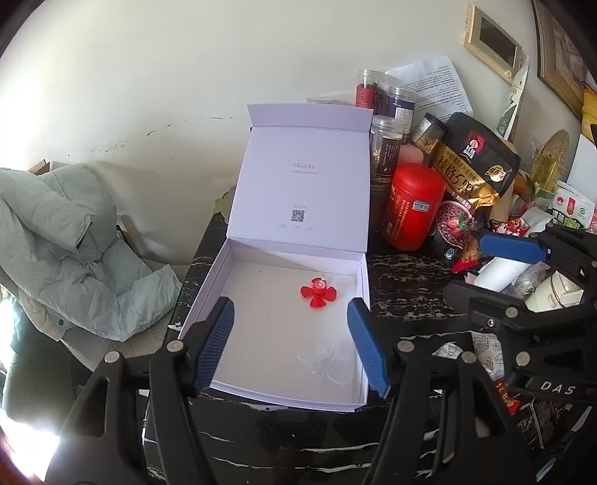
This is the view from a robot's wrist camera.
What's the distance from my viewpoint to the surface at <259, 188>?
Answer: 37.9 cm
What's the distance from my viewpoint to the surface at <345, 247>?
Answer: 34.4 cm
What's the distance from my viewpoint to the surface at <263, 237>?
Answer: 36.1 cm
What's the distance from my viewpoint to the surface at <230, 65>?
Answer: 39.2 cm
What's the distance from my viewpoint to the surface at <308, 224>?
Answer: 35.7 cm
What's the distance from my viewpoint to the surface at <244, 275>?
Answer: 38.0 cm
